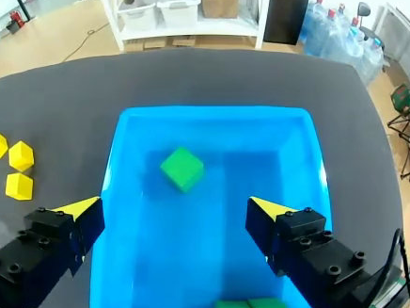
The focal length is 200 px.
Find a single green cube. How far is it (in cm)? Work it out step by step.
Position in the image: (182, 169)
Edge pixels: (170, 181), (196, 156)
Size in pixels = sqrt((196 - 170)^2 + (181 - 156)^2) = 36 px
Physical size ≈ 3.3 cm
Depth = focal length * physical size / size in pixels = 200 * 3.3 / 36 = 18.3 cm
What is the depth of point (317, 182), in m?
0.127
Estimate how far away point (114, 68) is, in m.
0.311
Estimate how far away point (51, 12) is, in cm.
247.1
